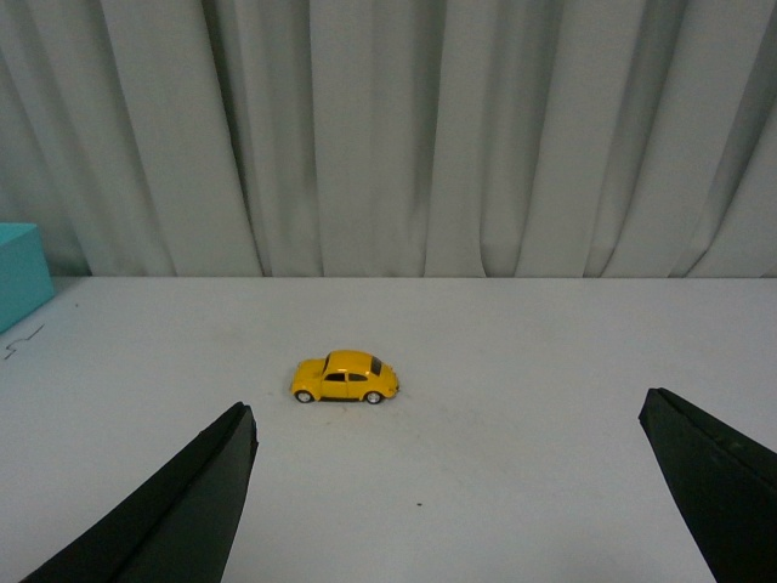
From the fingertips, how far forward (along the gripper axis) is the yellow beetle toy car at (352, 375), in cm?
It's 26.8 cm.
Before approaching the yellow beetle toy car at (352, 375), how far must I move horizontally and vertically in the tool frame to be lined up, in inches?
Aligning the claw with the yellow beetle toy car at (352, 375) in the gripper's frame takes 1.6 in to the left and 8.3 in down.
